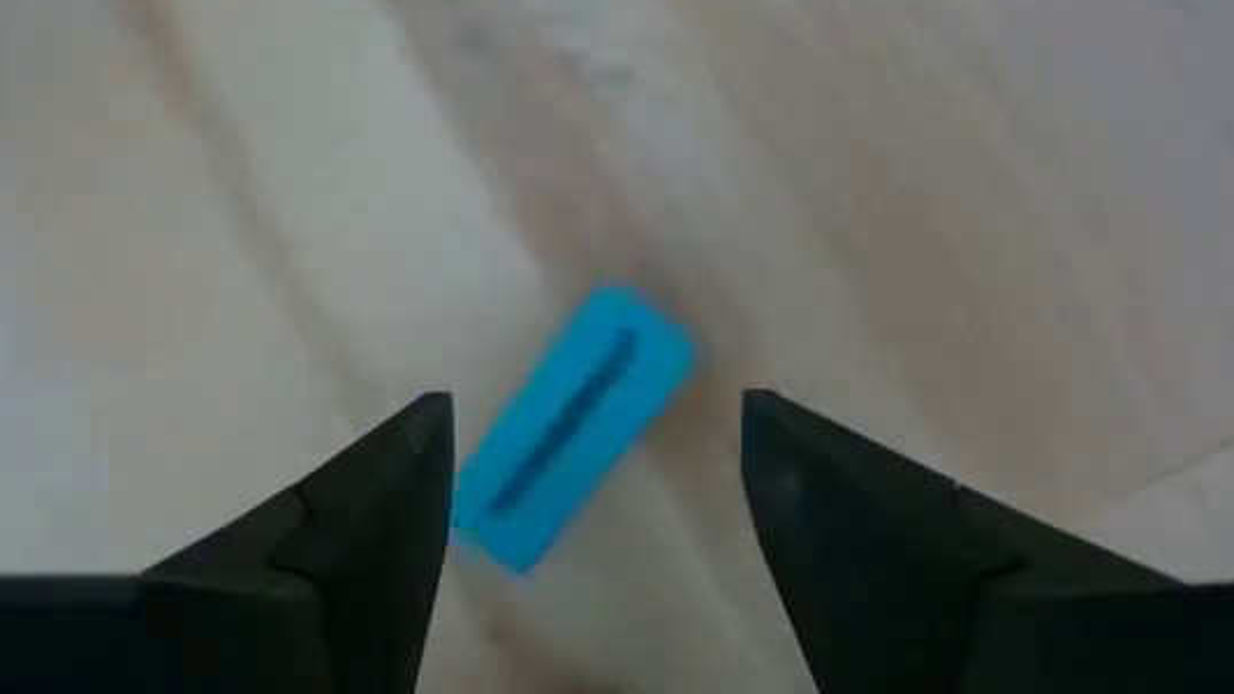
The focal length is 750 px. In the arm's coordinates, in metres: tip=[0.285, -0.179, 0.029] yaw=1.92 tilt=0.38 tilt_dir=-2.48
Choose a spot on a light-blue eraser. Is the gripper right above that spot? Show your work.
Light-blue eraser: pixel (612, 371)
Spot straight below the gripper: (596, 394)
Error right in the picture ~ 0.002 m
Error up in the picture ~ 0.003 m
Picture right, in the arm's axes = (cos(yaw), sin(yaw)) = (cos(1.92), sin(1.92)) = (-0.342, 0.940)
Picture up, in the arm's axes = (-sin(yaw), cos(yaw)) = (-0.940, -0.342)
Move = error right * picture right + error up * picture up = 0.002 * (-0.342, 0.940) + 0.003 * (-0.940, -0.342) = (-0.004, 0.001) m
Target = tip + move = (0.285, -0.179) + (-0.004, 0.001) = (0.281, -0.178) m
Distance to move = sqrt((-0.004)**2 + 0.001**2) = 0.004 m
Lined up (within 0.02 m)? 0.004 < 0.02, so yes
